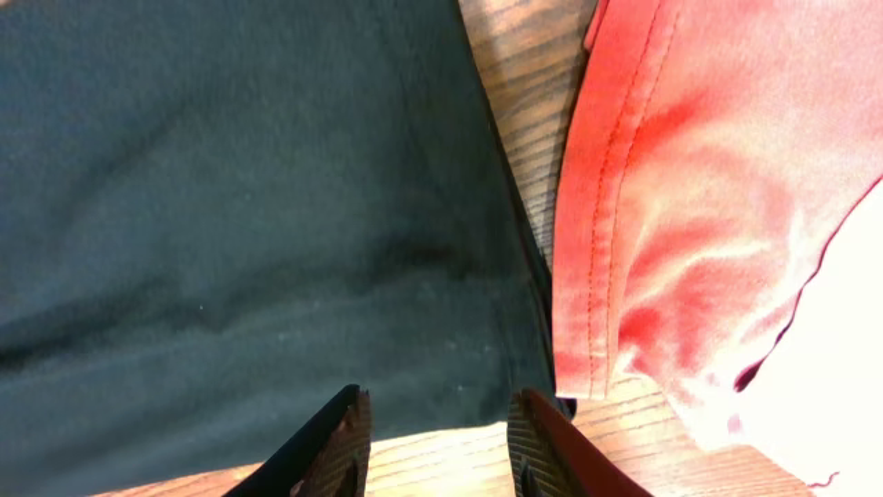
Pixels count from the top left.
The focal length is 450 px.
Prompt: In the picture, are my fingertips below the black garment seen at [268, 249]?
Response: yes

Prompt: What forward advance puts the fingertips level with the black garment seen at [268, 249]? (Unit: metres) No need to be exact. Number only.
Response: 0.08

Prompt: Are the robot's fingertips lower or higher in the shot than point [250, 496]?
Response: higher

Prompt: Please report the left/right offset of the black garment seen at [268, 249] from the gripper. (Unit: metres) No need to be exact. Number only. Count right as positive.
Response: -0.06

